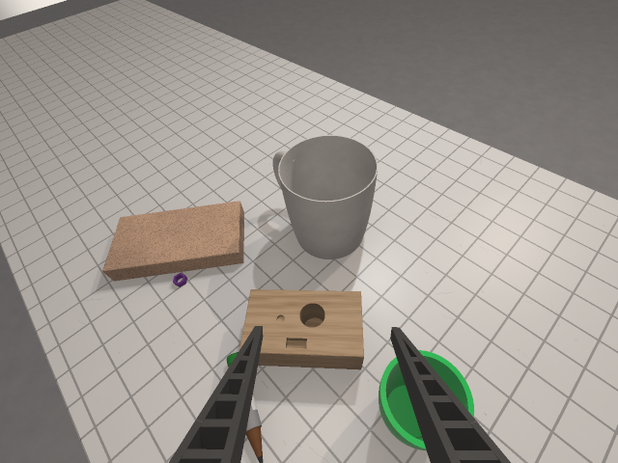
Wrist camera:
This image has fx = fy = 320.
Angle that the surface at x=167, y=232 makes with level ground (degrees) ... 0°
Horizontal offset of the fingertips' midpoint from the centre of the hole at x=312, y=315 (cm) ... 6.0cm
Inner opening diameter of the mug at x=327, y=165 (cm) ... 9.2cm
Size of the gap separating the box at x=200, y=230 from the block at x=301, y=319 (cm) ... 5.8cm
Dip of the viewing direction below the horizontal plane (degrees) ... 52°
